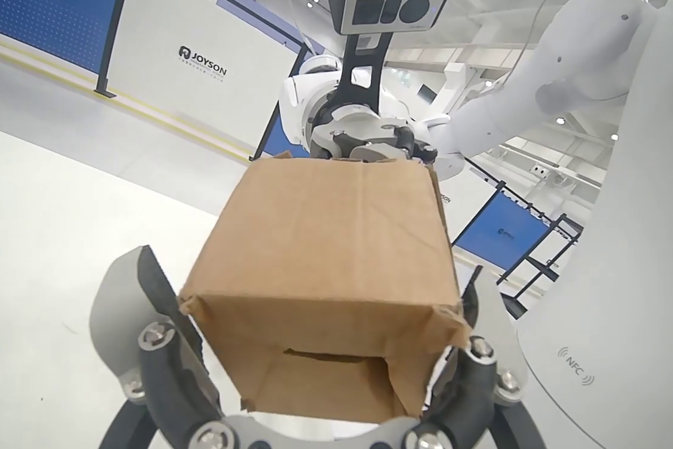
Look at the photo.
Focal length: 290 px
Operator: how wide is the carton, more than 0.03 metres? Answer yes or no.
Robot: yes
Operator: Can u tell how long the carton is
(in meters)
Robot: approximately 0.104 metres
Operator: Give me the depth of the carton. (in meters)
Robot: approximately 0.083 metres
